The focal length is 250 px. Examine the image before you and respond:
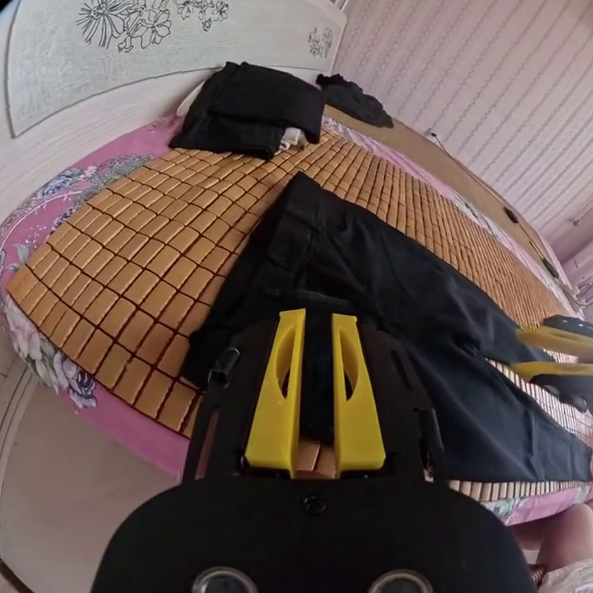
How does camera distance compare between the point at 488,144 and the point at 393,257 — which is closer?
the point at 393,257

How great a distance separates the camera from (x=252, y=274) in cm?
27.2

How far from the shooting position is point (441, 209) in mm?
624

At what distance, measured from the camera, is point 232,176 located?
379 millimetres

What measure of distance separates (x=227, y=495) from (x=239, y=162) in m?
0.48

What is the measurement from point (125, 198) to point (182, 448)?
1.068 ft

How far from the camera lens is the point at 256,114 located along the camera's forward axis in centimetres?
41.7

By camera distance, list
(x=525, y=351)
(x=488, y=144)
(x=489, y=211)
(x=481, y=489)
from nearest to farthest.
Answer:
(x=481, y=489), (x=525, y=351), (x=489, y=211), (x=488, y=144)

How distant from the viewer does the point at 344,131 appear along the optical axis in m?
0.77

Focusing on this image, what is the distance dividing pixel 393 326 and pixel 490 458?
0.23 meters

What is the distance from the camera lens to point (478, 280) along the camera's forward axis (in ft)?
1.56

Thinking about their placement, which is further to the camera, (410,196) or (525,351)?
(410,196)

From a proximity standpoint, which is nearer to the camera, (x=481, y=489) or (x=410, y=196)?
(x=481, y=489)

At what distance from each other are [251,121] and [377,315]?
1.463 ft

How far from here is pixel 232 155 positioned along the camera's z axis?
426 millimetres

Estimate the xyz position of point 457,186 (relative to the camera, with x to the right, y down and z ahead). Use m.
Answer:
(0.722, -0.518, 0.908)

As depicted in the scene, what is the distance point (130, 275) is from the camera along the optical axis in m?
0.23

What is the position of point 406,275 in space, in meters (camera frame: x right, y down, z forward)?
(0.164, -0.033, 0.344)

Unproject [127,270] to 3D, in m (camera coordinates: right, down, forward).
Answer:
(-0.186, -0.031, 0.236)

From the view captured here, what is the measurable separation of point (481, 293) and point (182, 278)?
0.55 m

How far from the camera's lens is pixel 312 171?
0.47 metres

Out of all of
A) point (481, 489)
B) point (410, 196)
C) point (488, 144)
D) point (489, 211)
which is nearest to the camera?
point (481, 489)

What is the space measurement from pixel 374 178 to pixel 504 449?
0.64 meters
